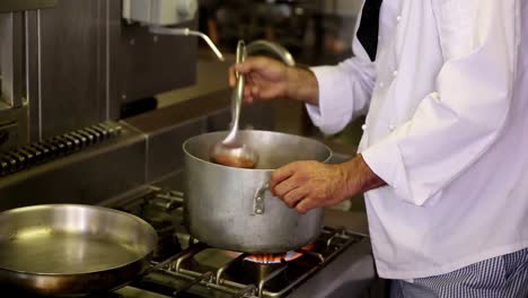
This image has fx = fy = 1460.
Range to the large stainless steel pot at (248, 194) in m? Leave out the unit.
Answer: 2.69
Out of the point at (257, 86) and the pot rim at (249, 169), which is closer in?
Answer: pot rim at (249, 169)
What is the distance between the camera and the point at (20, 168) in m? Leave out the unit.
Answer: 2.91
